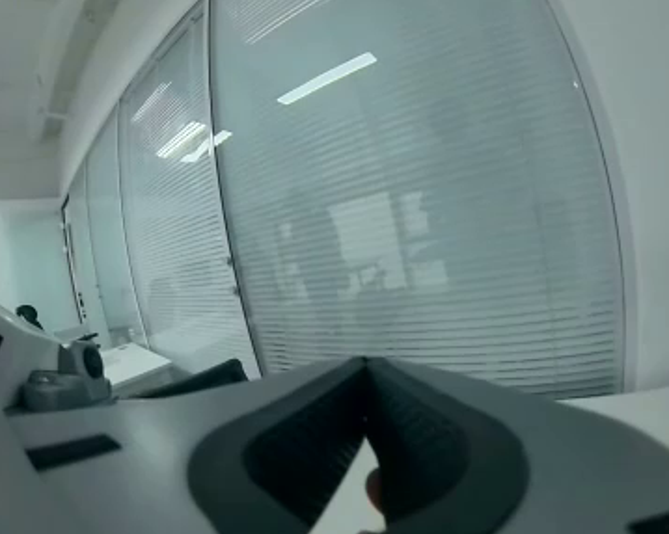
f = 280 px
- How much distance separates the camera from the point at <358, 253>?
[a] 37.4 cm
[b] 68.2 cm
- b
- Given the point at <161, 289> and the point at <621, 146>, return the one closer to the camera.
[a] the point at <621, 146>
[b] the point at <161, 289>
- a
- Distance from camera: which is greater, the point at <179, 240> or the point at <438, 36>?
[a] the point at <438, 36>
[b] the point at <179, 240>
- b
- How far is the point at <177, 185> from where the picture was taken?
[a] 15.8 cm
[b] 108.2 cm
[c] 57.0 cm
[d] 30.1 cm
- b
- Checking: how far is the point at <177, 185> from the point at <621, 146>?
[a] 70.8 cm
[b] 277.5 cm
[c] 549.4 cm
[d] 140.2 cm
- d
